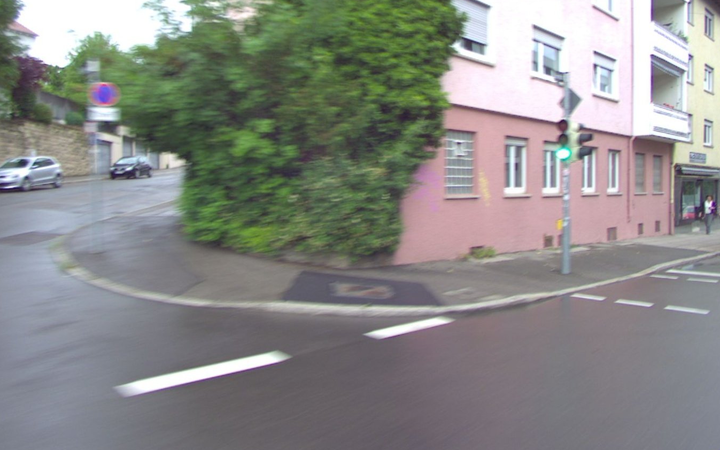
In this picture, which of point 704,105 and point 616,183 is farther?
point 704,105

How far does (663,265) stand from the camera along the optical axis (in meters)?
13.5

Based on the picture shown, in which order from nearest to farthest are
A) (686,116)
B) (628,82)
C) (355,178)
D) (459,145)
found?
1. (355,178)
2. (459,145)
3. (628,82)
4. (686,116)

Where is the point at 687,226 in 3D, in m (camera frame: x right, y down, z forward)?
(14.78, 0.02, 26.06)

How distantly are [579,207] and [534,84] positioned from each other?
4.54 meters

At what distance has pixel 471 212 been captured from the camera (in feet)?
42.4

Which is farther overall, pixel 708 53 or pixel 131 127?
pixel 708 53

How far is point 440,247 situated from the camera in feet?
39.5

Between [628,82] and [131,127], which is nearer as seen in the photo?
[131,127]

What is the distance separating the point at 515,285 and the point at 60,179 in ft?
84.7

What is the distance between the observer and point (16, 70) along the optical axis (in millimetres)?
27381

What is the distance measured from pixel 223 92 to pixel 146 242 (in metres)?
3.30

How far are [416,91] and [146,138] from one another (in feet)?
22.3

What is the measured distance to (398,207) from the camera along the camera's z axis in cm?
1031

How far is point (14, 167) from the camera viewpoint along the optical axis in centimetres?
2054

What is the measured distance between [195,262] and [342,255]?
2614 mm

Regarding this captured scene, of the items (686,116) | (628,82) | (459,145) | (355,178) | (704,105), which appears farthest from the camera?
(704,105)

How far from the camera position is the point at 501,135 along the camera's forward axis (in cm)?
1378

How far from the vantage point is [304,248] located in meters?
9.84

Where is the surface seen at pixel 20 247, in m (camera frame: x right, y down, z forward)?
(-6.44, 0.42, 9.47)

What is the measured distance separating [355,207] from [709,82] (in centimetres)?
2583

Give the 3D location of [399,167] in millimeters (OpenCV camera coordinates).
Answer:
(729, -1052, 10099)

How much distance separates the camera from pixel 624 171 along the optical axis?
20.3 m
